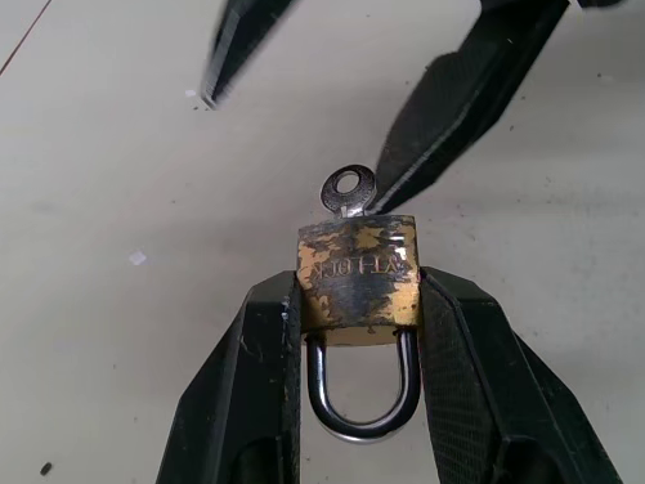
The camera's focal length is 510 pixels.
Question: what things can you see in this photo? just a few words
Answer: padlock, key, black gripper jaws, pale surface

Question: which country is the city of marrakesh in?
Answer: marrakesh is in morocco.

Question: Depth reading at the brass padlock at pixel (x=357, y=281)?
Answer: about 3.7 inches

Question: In the actual world, the brass padlock at pixel (x=357, y=281) is how far from the key at pixel (x=349, y=189)?
Answer: about 1.0 inches

Question: What's the z-distance of the key at pixel (x=349, y=189) from the camera?
Answer: about 4.4 inches

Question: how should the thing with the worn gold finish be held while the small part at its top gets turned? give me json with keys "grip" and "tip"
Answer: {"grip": "hold the body firmly by its sides", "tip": "turn the small part gently and don't force it"}

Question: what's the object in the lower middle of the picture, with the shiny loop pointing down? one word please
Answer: padlock

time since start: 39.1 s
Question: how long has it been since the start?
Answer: it's been 39.1 seconds since the start.

